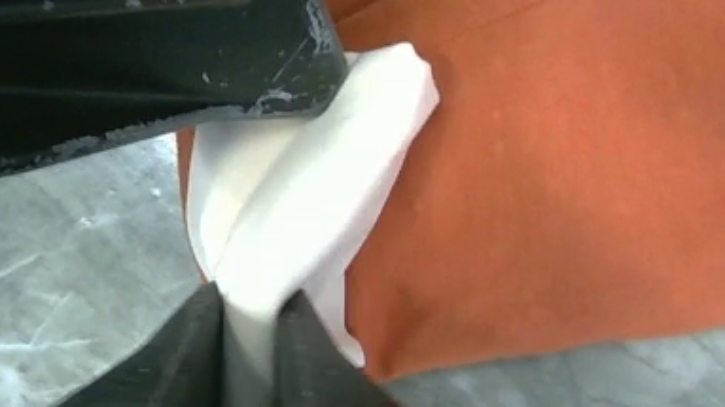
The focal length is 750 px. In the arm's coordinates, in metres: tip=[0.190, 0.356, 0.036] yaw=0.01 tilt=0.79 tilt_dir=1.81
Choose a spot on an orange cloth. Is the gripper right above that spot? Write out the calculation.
Orange cloth: pixel (636, 163)
Spot straight below the gripper: (248, 304)
Gap right in the image ≈ 0.074 m
Gap up in the image ≈ 0.028 m
Image right, in the arm's axes = (cos(yaw), sin(yaw)) = (cos(0.01), sin(0.01)) = (1.000, 0.010)
Image up, in the arm's axes = (-sin(yaw), cos(yaw)) = (-0.010, 1.000)
Move = gap right · image right + gap up · image up = 0.074 · (1.000, 0.010) + 0.028 · (-0.010, 1.000) = (0.074, 0.029) m
Target = tip + move = (0.190, 0.356) + (0.074, 0.029) = (0.264, 0.385) m
Length of the move = √(0.074² + 0.029²) = 0.079 m
Lined up (within 0.02 m)? 0.079 ≥ 0.02, so no
